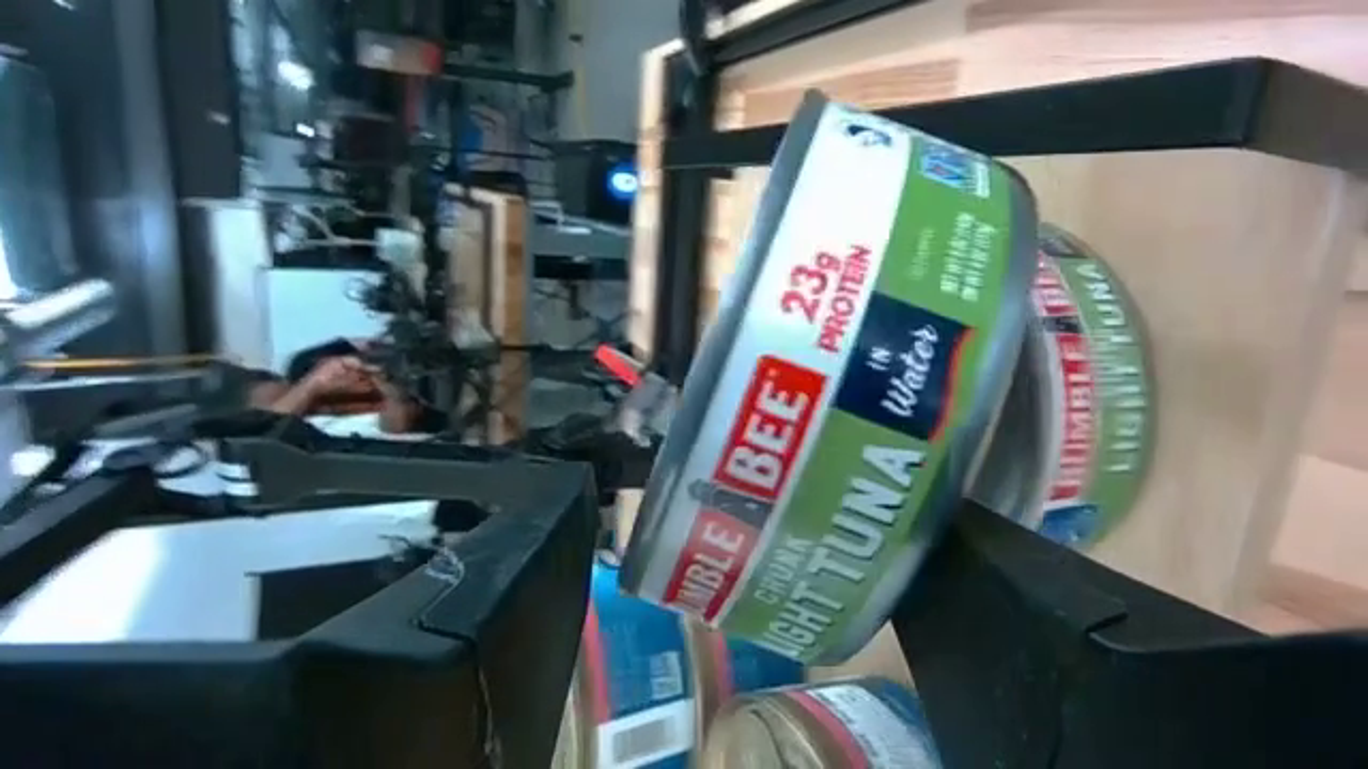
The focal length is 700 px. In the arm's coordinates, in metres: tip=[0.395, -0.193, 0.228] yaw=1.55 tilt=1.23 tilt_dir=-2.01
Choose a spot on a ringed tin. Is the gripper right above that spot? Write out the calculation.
Ringed tin: at (819, 458)
Going straight down, the gripper lands at: (998, 485)
Offset right in the image: about 0.034 m (measured parallel to the ground, though from here the point appears left of the landing spot)
Offset up in the image: about 0.009 m
Image right, in the arm's axes = (cos(yaw), sin(yaw)) = (cos(1.55), sin(1.55)) = (0.021, 1.000)
Image up, in the arm's axes = (-sin(yaw), cos(yaw)) = (-1.000, 0.021)
Move = offset right * image right + offset up * image up = 0.034 * (0.021, 1.000) + 0.009 * (-1.000, 0.021) = (-0.008, 0.034) m
Goal = tip + move = (0.395, -0.193) + (-0.008, 0.034) = (0.387, -0.159) m
Distance to move = sqrt((-0.008)^2 + 0.034^2) = 0.035 m
Lined up (within 0.02 m)? 0.035 >= 0.02, so no
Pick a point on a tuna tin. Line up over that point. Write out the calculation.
Tuna tin: at (847, 725)
Going straight down, the gripper lands at: (998, 485)
Offset right in the image: about -0.056 m
Offset up in the image: about -0.068 m
Image right, in the arm's axes = (cos(yaw), sin(yaw)) = (cos(1.55), sin(1.55)) = (0.021, 1.000)
Image up, in the arm's axes = (-sin(yaw), cos(yaw)) = (-1.000, 0.021)
Move = offset right * image right + offset up * image up = -0.056 * (0.021, 1.000) + (-0.068) * (-1.000, 0.021) = (0.067, -0.057) m
Goal = tip + move = (0.395, -0.193) + (0.067, -0.057) = (0.462, -0.250) m
Distance to move = sqrt(0.067^2 + (-0.057)^2) = 0.088 m
Lined up to begin with (within 0.02 m)? 0.088 >= 0.02, so no
